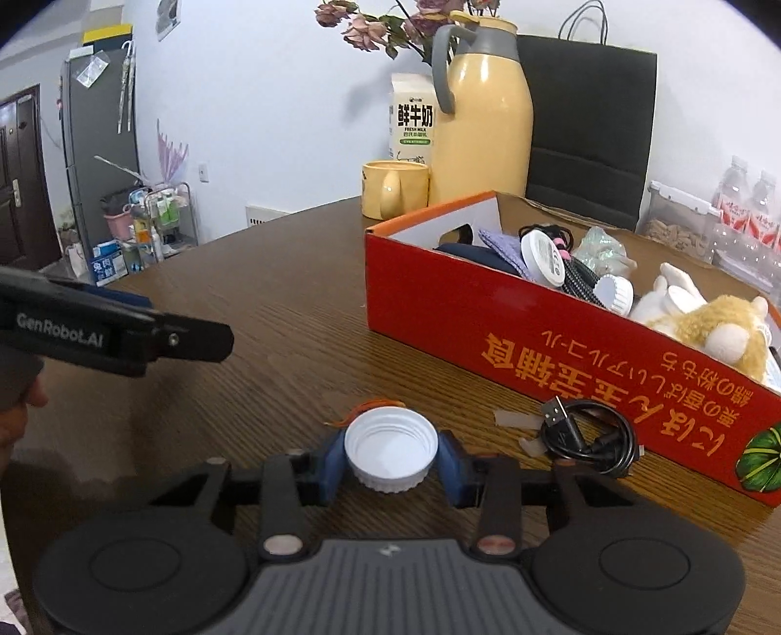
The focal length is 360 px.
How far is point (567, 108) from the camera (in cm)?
40.5
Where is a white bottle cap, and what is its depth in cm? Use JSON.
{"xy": [391, 447], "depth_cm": 13.8}
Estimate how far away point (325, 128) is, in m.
0.831
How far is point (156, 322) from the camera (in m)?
0.116
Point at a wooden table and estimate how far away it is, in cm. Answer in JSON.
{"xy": [274, 313], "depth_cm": 27.3}
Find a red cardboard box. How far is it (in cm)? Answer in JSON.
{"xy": [562, 352], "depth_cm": 17.2}
